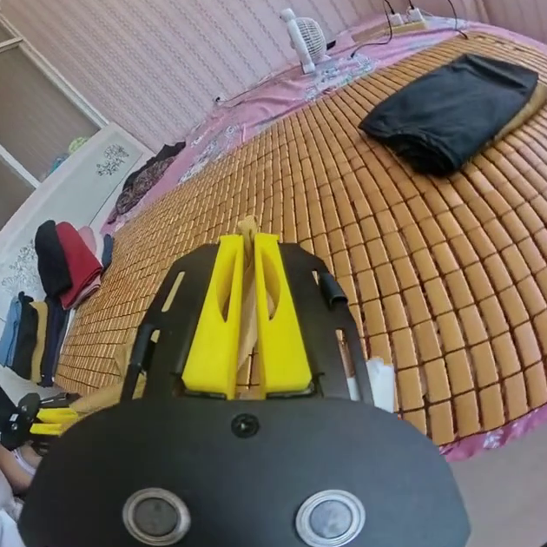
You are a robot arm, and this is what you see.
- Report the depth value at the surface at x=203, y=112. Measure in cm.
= 173.7
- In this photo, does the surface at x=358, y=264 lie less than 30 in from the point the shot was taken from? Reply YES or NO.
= YES.
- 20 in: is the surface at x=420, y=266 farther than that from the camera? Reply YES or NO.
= NO.
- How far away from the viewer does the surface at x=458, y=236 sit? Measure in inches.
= 10.0
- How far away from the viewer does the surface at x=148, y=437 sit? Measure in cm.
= 4.4
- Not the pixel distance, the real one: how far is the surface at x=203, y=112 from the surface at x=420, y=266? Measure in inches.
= 84.8
